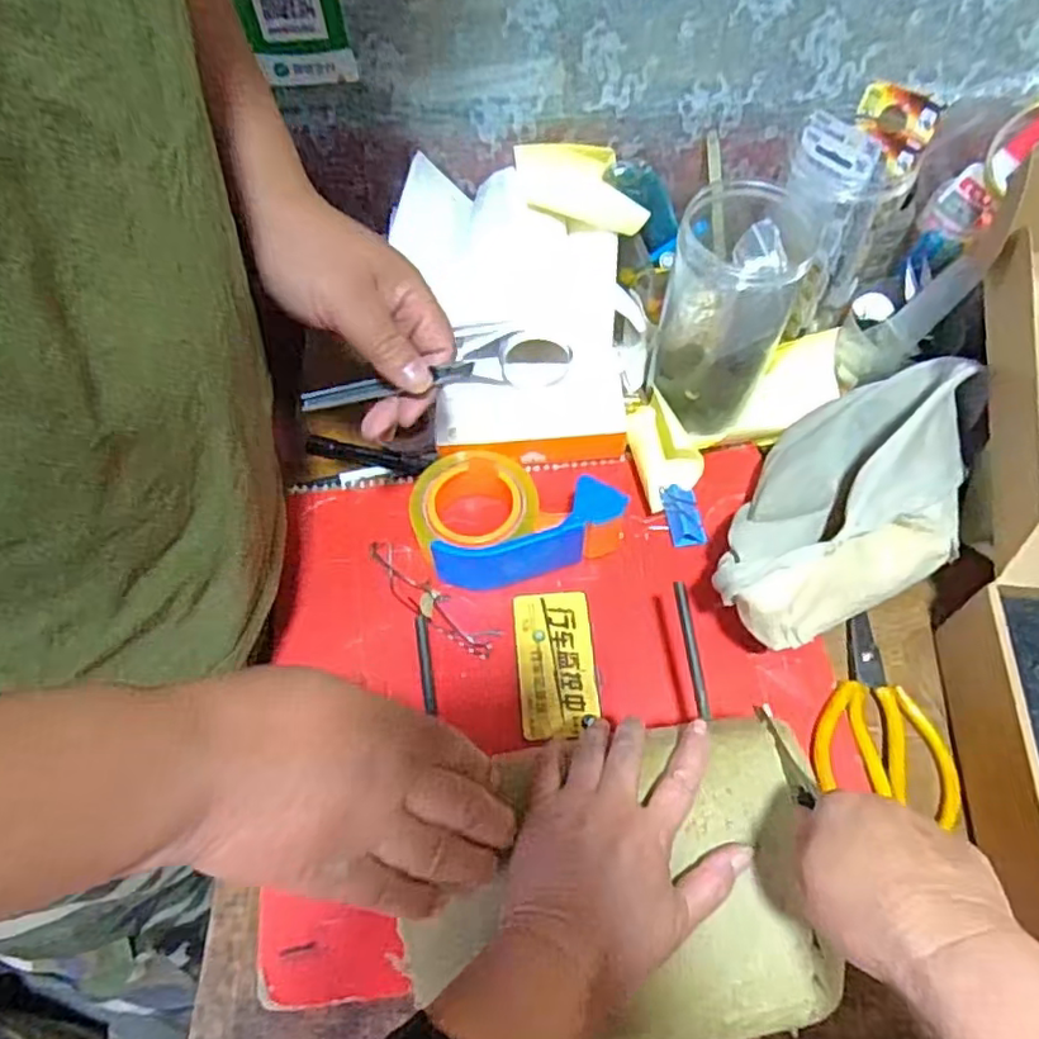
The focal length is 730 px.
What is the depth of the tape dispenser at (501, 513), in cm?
58.7
